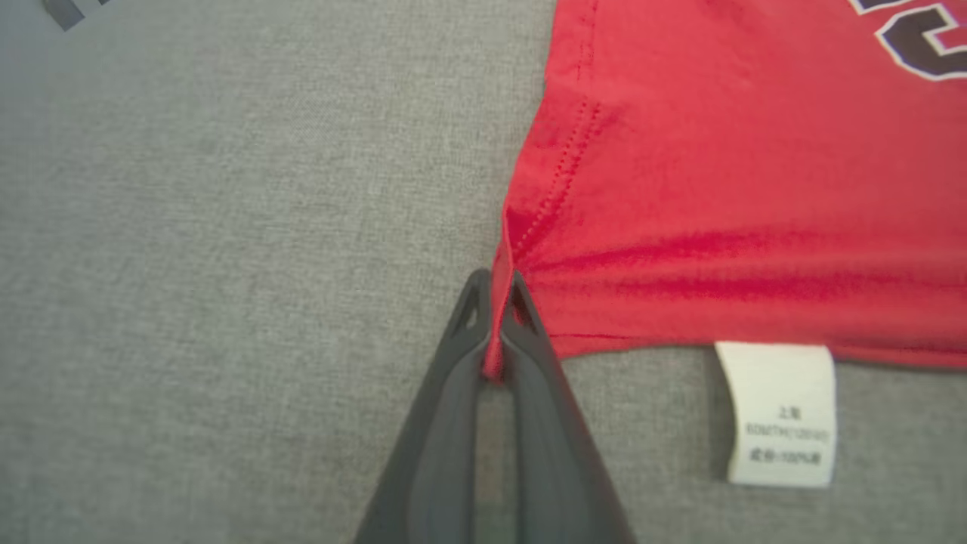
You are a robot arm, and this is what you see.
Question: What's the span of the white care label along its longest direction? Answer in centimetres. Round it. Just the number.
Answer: 3

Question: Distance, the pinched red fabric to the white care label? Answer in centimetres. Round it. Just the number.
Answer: 7

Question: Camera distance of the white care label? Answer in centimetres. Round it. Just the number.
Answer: 8

